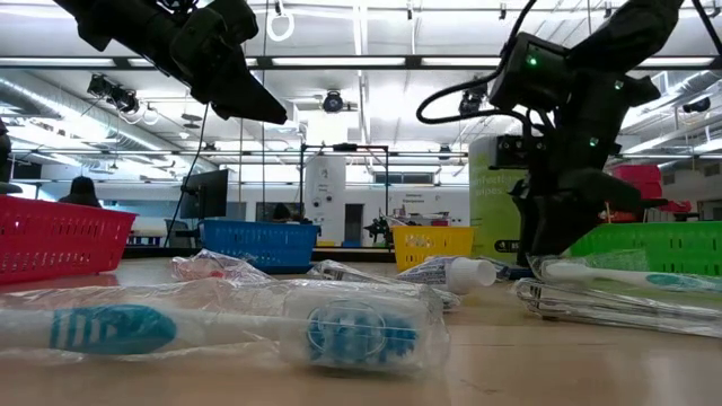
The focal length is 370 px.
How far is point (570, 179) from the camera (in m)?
0.301
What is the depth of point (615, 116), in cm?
35.1
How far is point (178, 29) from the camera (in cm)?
31.2
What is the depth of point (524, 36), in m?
0.378
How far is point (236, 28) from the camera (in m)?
0.400
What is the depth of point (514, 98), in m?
0.377
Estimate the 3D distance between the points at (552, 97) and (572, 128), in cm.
3.6
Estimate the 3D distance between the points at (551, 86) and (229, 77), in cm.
32.0
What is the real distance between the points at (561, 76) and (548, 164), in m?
0.084
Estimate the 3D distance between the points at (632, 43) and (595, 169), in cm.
15.3
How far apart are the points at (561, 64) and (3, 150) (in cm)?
59.6
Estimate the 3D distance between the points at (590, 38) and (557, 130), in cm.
8.7
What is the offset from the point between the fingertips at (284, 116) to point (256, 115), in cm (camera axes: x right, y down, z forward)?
-3.4, -0.3, 0.9
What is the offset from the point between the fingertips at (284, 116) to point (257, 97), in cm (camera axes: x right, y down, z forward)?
-2.3, -1.4, -2.8
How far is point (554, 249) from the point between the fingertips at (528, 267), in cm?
3.8
